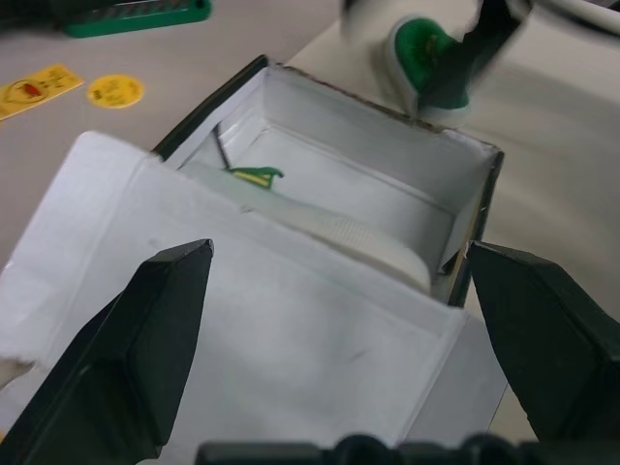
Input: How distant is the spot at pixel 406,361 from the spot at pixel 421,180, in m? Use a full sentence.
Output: The vector from the spot at pixel 421,180 to the spot at pixel 406,361 has a length of 0.16 m.
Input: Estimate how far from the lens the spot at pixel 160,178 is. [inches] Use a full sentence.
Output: The spot at pixel 160,178 lies at roughly 7 in from the camera.
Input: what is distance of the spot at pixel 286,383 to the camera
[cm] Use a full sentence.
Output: The z-distance from the camera to the spot at pixel 286,383 is 17 cm.
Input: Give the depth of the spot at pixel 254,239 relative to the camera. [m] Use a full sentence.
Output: The range from the camera to the spot at pixel 254,239 is 0.18 m.
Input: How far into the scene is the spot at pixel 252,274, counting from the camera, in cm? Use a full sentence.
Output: From the lens, the spot at pixel 252,274 is about 18 cm away.
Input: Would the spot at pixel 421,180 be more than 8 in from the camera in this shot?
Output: Yes.
